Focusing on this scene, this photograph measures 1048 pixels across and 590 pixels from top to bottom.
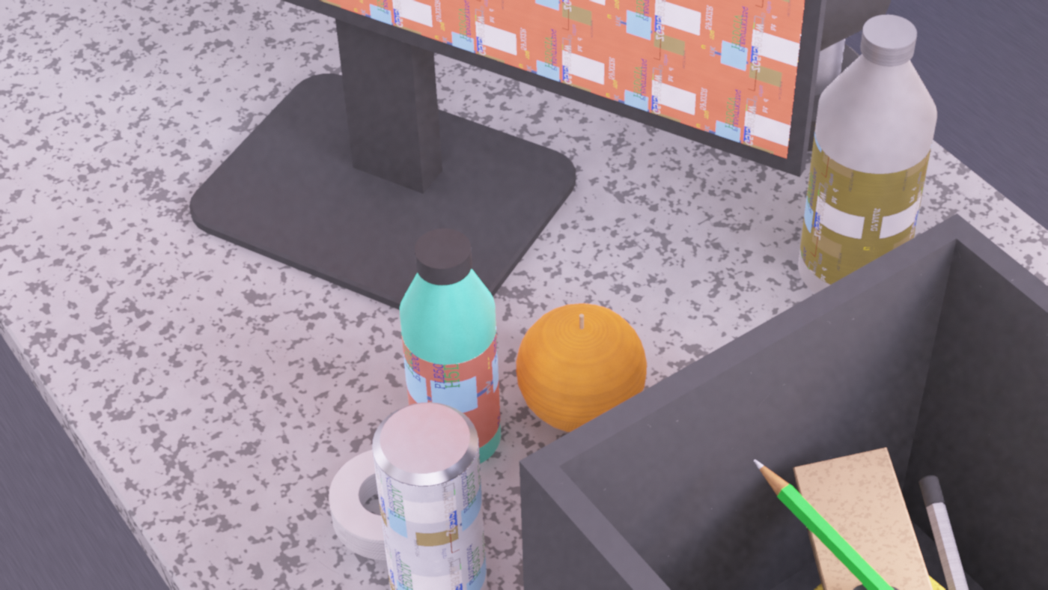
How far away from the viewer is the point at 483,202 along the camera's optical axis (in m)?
1.211

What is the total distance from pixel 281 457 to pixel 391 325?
11.9cm

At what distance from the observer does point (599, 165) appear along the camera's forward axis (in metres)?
1.248

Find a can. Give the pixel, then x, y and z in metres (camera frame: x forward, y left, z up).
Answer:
(430, 499), at (0.912, 0.046, -0.101)

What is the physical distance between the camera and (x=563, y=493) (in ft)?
2.583

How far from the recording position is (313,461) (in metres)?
1.080

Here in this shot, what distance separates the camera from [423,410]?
0.931 metres

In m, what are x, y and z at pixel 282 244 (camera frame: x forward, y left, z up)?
(1.189, 0.156, 0.033)

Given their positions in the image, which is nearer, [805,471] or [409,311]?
[805,471]

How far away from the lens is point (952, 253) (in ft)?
2.932

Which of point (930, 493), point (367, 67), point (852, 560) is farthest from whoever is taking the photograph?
point (367, 67)

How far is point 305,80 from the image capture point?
1.299m

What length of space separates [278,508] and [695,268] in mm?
311

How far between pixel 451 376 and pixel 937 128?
60.77 inches

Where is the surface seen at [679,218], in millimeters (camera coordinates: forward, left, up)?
(1212, -102, 50)

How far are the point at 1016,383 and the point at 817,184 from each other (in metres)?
0.244

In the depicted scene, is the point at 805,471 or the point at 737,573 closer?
the point at 805,471

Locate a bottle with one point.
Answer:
[867,157]

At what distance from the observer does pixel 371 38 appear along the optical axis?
3.739 ft
